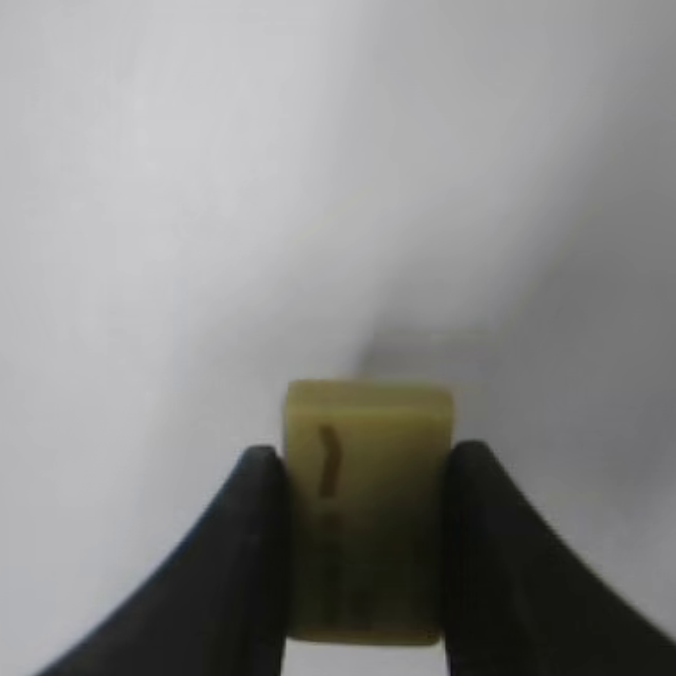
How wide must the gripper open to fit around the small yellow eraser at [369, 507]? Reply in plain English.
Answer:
Just about 18 mm.
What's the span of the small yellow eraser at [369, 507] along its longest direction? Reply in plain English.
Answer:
Approximately 33 mm.
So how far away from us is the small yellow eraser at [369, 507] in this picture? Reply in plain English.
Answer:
Approximately 106 mm.
